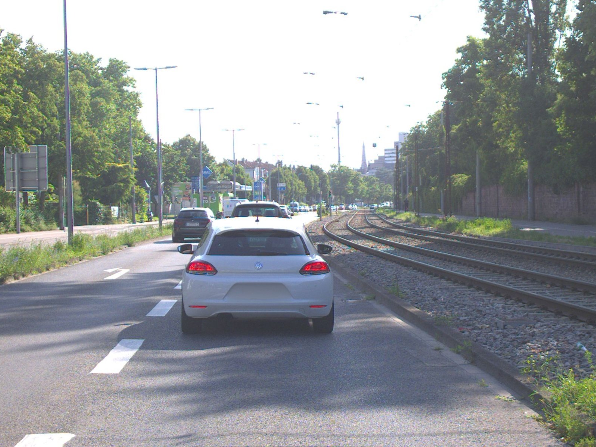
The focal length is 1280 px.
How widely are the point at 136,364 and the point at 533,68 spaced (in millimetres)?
62670

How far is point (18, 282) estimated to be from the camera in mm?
25431

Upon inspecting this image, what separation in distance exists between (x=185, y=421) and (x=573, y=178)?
53.4 metres

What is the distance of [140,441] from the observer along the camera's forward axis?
8426 mm

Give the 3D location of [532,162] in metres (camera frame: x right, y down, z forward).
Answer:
(14.07, -3.61, 76.61)

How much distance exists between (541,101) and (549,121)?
124 cm

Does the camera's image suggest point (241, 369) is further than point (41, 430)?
Yes

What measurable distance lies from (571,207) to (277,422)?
190 feet

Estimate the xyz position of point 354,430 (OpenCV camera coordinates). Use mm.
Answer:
(384, 1401, 8728)

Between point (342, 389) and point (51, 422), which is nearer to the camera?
point (51, 422)

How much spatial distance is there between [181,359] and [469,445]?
17.5 feet

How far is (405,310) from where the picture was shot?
1796cm

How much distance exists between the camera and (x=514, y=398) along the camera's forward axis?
10144 millimetres

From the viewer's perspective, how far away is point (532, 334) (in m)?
13.7

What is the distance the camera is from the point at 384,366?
12.2m

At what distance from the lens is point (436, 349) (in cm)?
1366

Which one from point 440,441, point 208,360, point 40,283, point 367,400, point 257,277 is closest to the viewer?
point 440,441

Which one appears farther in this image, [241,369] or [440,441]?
[241,369]

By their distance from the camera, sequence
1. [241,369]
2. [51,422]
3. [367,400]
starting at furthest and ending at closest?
[241,369] → [367,400] → [51,422]

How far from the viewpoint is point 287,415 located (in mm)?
9307

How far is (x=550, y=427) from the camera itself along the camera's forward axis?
343 inches

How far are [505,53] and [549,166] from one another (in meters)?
8.62

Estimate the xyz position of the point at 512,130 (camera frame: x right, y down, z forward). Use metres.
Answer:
(12.72, -5.48, 75.61)
